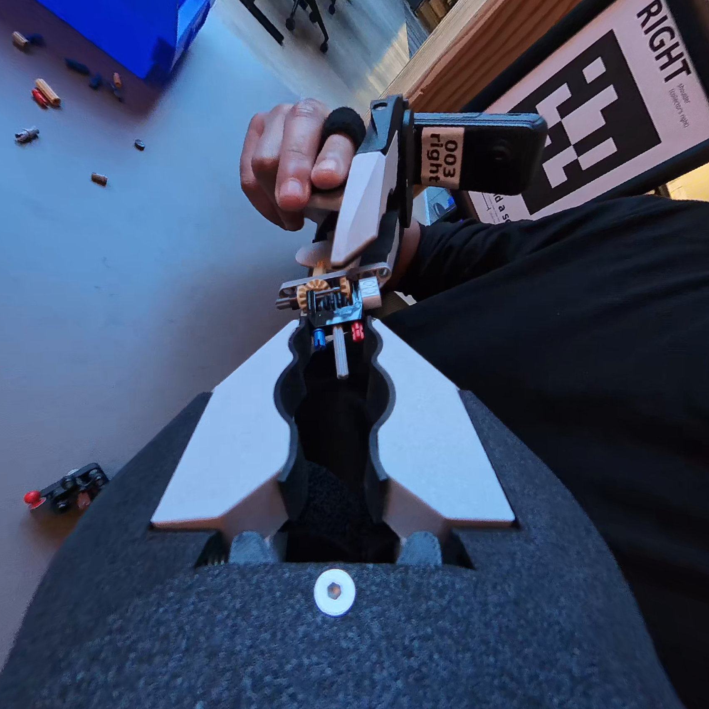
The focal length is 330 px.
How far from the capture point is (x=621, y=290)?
0.305 meters

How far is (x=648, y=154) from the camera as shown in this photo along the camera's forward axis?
1.440ft

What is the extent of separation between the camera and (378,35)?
167.09 inches

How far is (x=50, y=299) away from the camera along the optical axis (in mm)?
201

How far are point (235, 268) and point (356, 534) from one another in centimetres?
25.1

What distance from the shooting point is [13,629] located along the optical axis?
0.143 m

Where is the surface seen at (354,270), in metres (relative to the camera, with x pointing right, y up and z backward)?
(-0.001, 0.038, -0.153)

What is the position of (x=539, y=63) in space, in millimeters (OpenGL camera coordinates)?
(248, 395, -473)

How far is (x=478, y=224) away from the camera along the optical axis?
17.49 inches

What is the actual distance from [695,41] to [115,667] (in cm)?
65.9

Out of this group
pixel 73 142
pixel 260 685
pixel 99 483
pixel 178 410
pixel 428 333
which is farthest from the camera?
pixel 428 333

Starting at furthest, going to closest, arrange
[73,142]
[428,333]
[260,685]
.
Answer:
[428,333], [73,142], [260,685]

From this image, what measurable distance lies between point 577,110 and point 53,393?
64.7 centimetres

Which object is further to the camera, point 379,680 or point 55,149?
point 55,149

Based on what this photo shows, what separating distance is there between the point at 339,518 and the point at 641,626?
0.670 feet

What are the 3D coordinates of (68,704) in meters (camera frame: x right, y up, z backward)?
(-0.034, -0.041, -0.037)

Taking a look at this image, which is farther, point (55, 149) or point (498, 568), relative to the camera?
point (55, 149)

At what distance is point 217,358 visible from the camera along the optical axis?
267mm

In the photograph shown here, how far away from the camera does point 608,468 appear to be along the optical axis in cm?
24.3

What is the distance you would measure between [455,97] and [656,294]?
57.6cm

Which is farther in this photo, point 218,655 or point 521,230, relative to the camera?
point 521,230

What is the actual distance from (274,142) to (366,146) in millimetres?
67

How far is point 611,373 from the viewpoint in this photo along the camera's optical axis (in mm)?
270
